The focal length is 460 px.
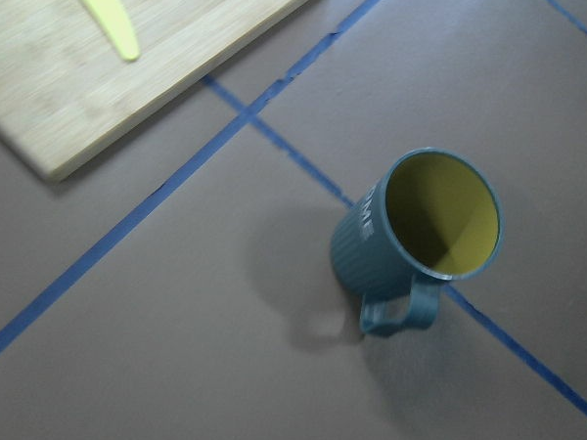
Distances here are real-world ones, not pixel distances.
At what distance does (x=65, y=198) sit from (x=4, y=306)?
7.9 centimetres

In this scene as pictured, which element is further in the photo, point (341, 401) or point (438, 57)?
point (438, 57)

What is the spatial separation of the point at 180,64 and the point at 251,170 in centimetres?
10.0

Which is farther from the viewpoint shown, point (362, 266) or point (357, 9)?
point (357, 9)

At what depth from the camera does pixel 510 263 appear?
0.393 meters

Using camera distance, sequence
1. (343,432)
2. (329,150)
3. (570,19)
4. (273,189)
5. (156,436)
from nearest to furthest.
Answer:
(156,436), (343,432), (273,189), (329,150), (570,19)

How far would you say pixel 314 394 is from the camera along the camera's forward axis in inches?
12.18

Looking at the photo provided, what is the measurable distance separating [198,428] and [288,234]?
148mm

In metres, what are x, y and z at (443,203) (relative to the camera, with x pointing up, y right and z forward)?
(0.011, 0.106, 0.324)

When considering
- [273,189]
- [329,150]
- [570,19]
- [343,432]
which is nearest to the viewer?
[343,432]

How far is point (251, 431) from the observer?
0.951 feet

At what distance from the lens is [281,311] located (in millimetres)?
324

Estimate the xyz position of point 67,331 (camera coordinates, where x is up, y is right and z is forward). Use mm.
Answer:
(-70, -141, 281)

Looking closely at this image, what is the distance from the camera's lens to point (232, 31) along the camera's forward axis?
1.253ft

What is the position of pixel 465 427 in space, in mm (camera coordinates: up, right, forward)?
(-151, 125, 329)

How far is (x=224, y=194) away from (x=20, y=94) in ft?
0.511

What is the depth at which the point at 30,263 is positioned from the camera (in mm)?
290

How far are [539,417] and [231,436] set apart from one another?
238mm

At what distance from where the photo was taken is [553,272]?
1.322 feet

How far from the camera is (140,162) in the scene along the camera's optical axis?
334 mm

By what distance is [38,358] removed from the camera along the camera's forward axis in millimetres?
272

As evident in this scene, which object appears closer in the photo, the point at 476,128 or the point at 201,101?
the point at 201,101

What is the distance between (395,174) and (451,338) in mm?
143
